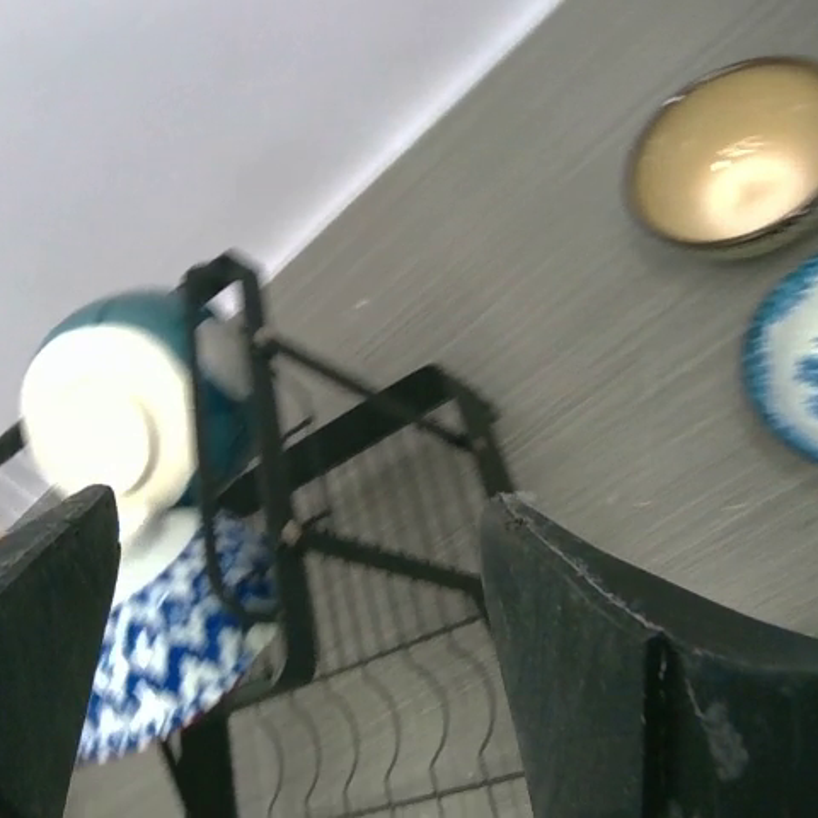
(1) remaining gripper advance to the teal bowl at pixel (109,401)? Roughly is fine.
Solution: ~13 cm.
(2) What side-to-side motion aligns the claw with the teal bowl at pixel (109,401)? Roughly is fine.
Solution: 8 cm to the left.
